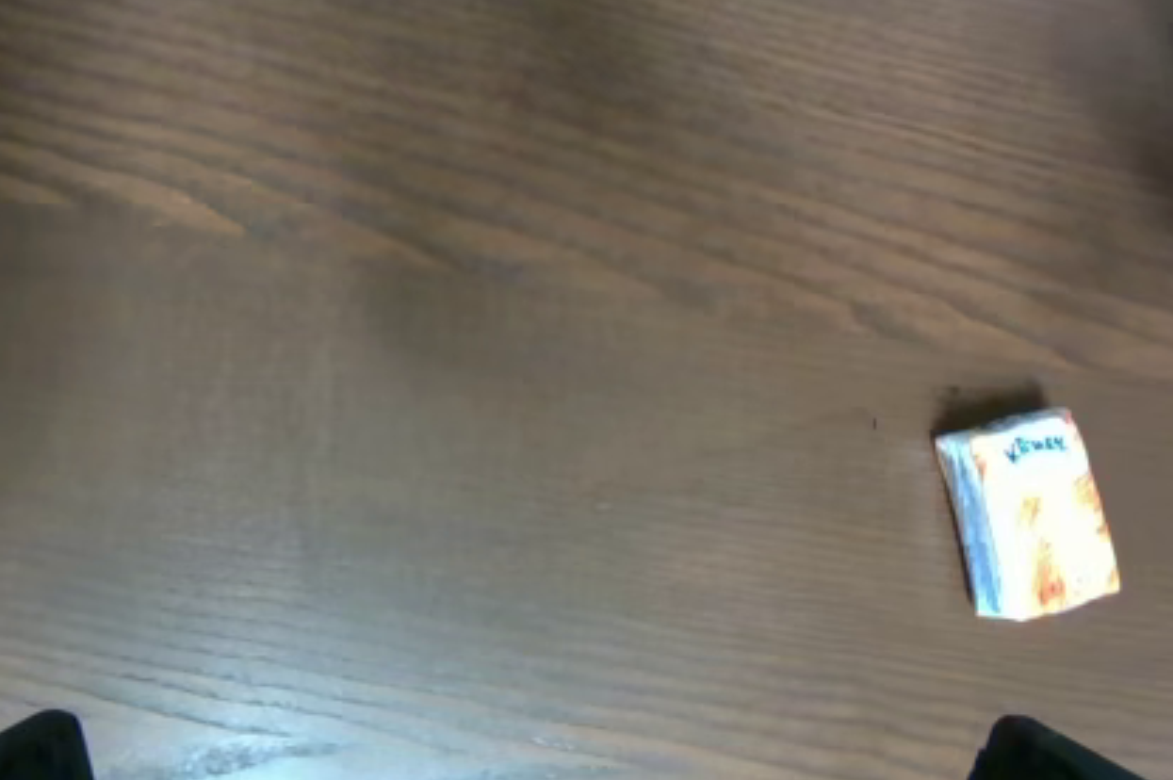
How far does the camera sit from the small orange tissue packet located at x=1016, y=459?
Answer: 0.345 m
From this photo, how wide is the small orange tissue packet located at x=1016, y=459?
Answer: 0.051 m
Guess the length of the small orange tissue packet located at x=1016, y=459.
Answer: 0.075 m
